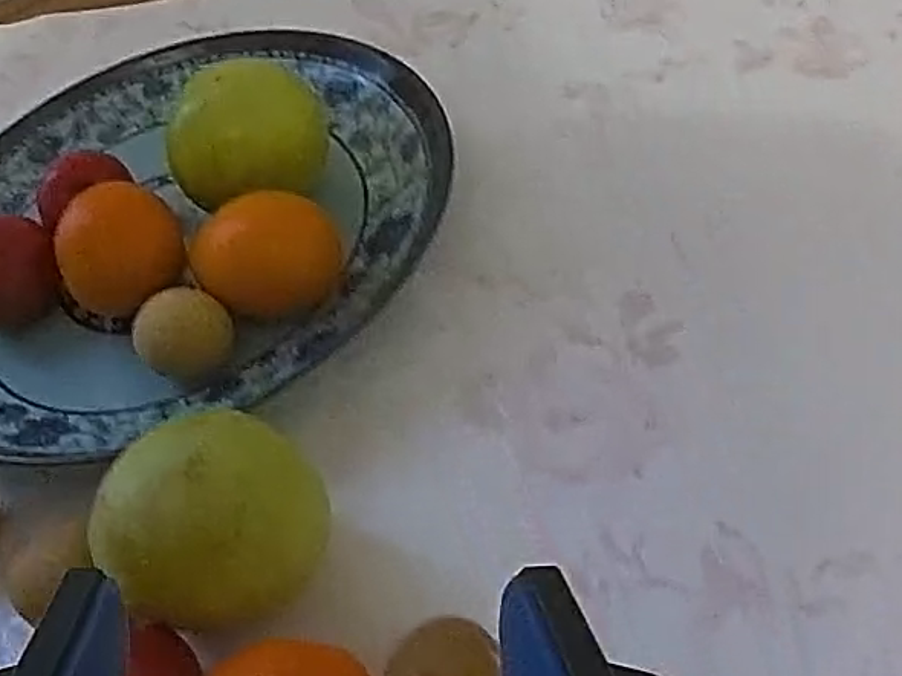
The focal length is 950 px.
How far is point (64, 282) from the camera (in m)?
0.248
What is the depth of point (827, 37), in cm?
26.3
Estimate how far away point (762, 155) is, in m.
0.238
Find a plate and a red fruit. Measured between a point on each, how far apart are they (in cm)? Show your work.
Plate: at (57, 393), depth ≈ 24.5 cm
Red fruit: at (6, 277), depth ≈ 24.9 cm
Offset across the image ≈ 3.5 cm
Depth offset = 24.9 − 24.5 = 0.4 cm
Total distance = √(offset across the image² + depth offset²) = √(3.5² + 0.4²) = 3.5 cm
